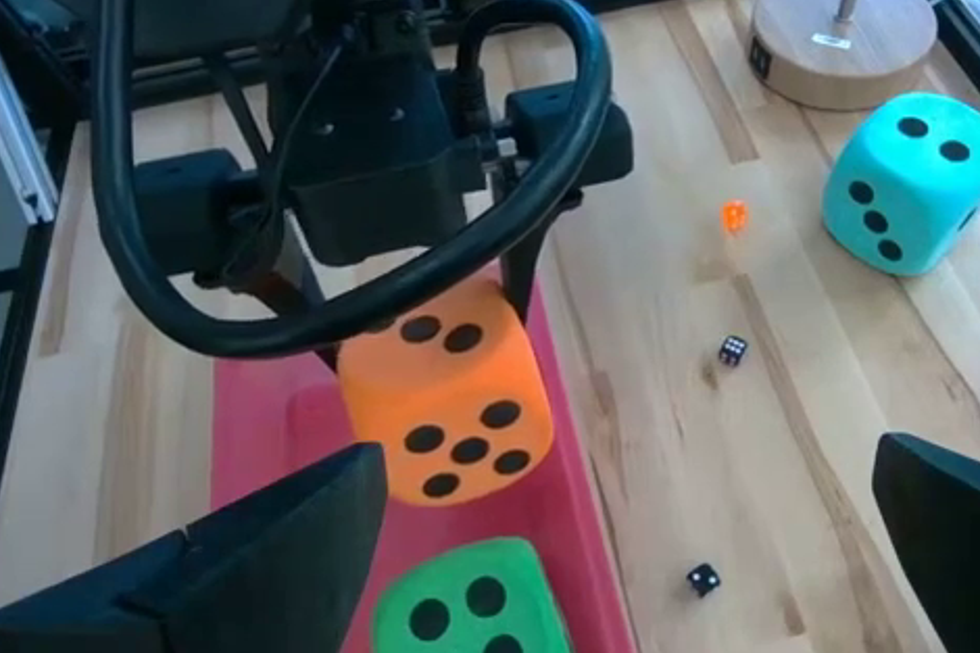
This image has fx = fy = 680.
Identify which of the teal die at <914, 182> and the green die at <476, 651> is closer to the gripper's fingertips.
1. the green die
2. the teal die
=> 1.
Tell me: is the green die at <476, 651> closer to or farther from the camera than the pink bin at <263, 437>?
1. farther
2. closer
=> 2.
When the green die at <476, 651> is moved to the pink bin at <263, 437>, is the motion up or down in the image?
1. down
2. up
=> 2.
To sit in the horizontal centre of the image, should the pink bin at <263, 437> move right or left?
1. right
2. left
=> 1.
